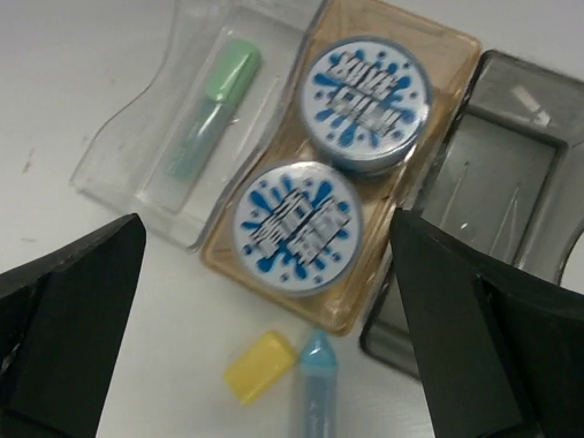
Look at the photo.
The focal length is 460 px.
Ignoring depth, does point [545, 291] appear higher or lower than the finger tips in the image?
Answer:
lower
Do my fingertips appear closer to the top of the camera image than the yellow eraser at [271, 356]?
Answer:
yes
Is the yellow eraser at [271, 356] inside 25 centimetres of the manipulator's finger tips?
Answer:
yes
